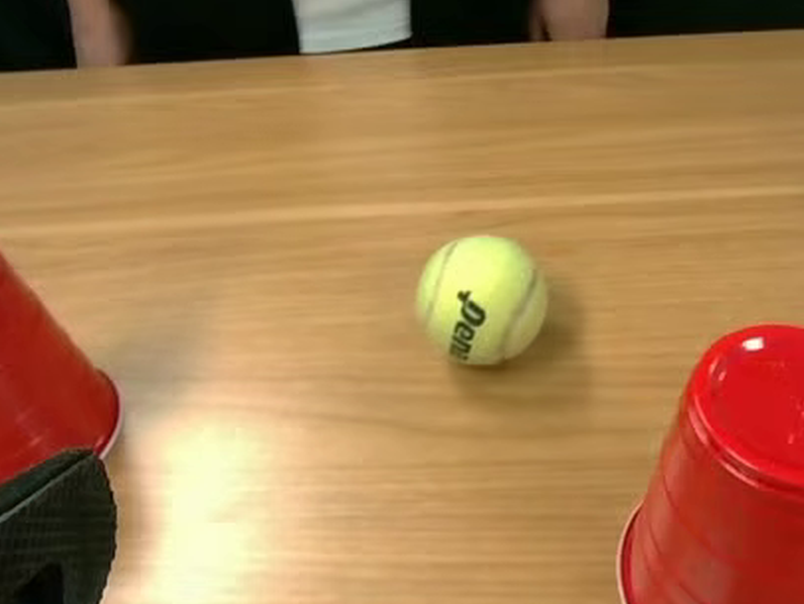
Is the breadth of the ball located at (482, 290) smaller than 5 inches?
Yep
